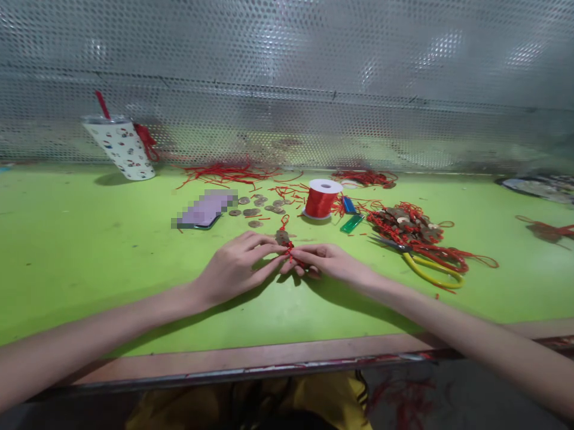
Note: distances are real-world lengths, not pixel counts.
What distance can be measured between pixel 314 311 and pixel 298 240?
155 mm

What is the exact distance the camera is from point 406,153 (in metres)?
0.894

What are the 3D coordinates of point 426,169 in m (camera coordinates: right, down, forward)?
(0.564, -0.243, 0.758)

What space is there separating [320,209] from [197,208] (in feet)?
0.871

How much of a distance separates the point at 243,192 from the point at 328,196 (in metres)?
0.234

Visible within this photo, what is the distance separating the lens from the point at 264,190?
1.690 feet

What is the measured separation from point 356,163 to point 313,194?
19.33 inches

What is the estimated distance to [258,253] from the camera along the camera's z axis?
23.4 centimetres

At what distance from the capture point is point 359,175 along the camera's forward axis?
0.609 meters

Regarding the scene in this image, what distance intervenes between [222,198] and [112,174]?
36.3cm

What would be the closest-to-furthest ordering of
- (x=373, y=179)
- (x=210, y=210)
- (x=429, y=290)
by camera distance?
(x=429, y=290) < (x=210, y=210) < (x=373, y=179)

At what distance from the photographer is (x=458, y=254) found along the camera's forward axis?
1.143 ft

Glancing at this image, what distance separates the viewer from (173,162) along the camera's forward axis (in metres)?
0.584

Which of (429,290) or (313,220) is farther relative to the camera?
(313,220)

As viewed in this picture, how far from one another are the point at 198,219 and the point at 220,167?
0.306 meters

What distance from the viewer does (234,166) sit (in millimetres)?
614

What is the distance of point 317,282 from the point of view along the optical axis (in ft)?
0.883

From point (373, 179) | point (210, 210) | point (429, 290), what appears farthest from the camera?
point (373, 179)

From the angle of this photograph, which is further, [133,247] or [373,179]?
[373,179]

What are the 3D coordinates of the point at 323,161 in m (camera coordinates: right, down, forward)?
(0.146, -0.287, 0.760)

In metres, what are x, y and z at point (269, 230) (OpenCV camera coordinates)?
(-0.035, 0.041, 0.377)

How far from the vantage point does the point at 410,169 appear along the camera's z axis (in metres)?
0.755
